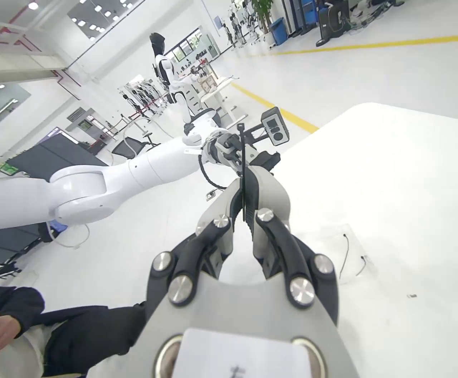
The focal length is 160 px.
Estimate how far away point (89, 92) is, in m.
5.27
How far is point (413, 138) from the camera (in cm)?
40.9
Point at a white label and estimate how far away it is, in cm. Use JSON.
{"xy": [243, 354], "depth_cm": 4.3}
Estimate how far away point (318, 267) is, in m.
0.07
